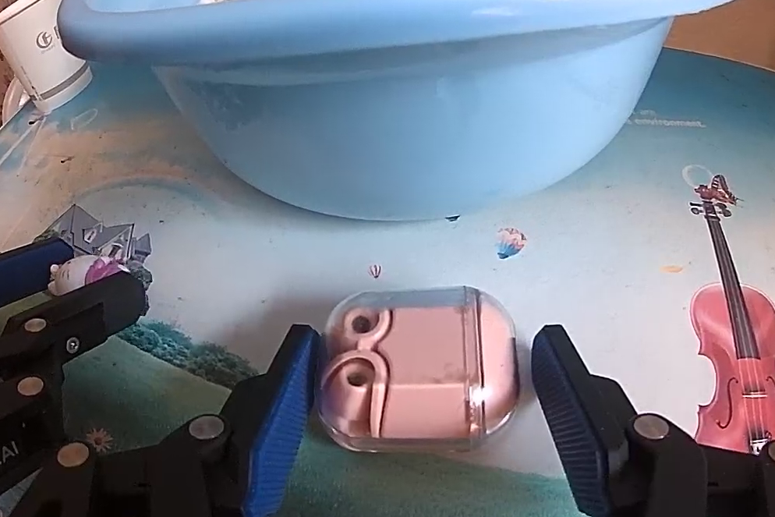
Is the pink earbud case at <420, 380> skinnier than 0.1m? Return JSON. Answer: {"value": true}
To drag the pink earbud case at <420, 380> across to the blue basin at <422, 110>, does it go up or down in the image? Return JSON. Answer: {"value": "up"}
